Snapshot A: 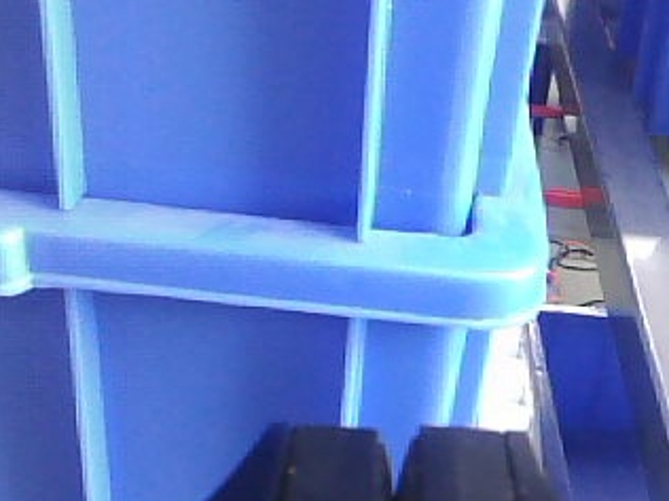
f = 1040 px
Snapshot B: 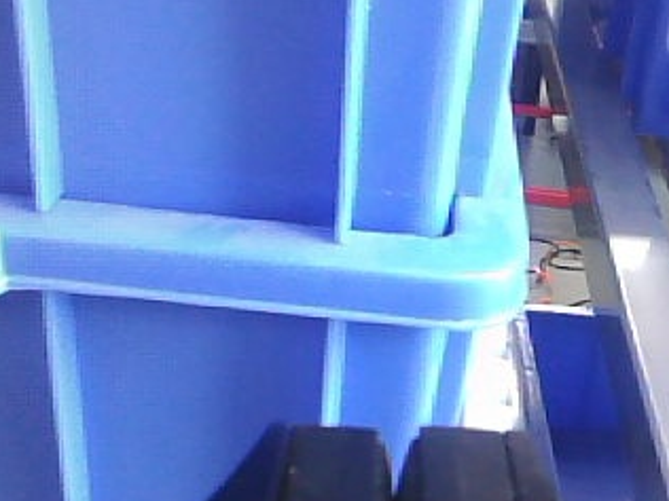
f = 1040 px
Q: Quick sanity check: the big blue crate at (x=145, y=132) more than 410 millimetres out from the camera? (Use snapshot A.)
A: no
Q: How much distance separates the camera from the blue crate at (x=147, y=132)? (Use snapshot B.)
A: Close to 239 millimetres.
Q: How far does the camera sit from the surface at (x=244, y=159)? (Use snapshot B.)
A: I'd estimate 239 millimetres.
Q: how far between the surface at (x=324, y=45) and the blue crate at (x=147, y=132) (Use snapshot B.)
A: roughly 47 millimetres
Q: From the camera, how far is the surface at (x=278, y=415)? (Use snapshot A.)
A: 275 millimetres.
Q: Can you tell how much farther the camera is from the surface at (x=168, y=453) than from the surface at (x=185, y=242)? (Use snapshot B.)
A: Something like 44 millimetres.
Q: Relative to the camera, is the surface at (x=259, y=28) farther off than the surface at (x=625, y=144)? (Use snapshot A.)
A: no
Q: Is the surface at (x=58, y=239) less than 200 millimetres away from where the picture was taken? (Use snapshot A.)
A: no
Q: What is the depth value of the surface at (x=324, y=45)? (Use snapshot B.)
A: Around 222 millimetres.
